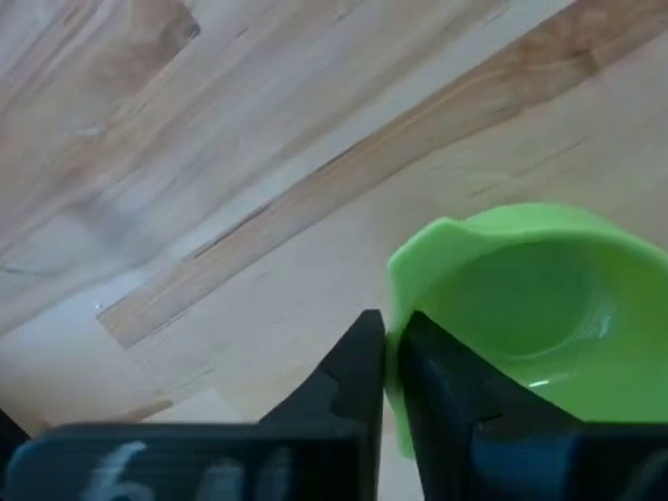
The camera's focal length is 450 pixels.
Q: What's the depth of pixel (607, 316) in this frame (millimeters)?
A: Approx. 112 mm.
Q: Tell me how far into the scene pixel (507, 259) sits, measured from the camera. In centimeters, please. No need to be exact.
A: Approx. 11 cm.
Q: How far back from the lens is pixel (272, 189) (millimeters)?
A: Approx. 127 mm.
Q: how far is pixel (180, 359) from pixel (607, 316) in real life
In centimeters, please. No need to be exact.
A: Approx. 14 cm.
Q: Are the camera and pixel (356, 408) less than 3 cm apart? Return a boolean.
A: False
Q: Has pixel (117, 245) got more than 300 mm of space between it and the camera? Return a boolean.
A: False
